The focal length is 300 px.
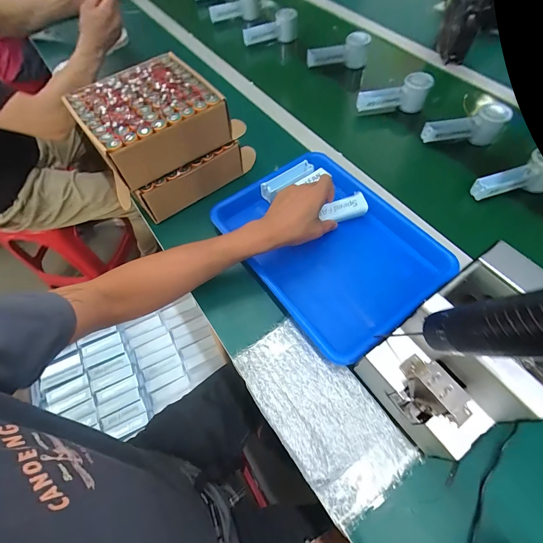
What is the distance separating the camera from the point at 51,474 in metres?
0.22

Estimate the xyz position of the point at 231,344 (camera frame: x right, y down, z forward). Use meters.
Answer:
(-0.057, 0.104, 0.425)

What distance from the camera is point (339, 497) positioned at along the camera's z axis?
33.2 centimetres

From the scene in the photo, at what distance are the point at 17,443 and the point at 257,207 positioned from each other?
17.53 inches

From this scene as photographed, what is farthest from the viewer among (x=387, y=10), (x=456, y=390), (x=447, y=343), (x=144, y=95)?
(x=387, y=10)

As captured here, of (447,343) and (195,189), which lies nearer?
(447,343)

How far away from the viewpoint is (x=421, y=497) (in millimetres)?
333

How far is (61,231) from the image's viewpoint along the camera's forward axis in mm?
960

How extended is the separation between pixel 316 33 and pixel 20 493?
94.0 centimetres

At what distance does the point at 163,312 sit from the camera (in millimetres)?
866

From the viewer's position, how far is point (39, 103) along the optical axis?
0.60m

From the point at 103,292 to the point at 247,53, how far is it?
0.80 metres

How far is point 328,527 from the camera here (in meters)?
0.50

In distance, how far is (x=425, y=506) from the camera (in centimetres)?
33.0

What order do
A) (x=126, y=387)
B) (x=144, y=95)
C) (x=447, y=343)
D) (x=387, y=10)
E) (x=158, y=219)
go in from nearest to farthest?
(x=447, y=343), (x=144, y=95), (x=158, y=219), (x=126, y=387), (x=387, y=10)

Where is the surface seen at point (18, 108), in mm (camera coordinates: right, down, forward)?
(-507, -326, 599)

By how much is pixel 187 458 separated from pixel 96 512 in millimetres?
311

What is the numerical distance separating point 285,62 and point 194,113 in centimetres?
62.2

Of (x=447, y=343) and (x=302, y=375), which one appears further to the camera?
(x=302, y=375)

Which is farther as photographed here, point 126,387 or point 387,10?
point 387,10

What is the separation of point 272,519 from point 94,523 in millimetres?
391

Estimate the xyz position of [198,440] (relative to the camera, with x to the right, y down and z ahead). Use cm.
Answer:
(-13.1, 30.2, 53.5)

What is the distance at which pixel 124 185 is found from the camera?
46.1 centimetres
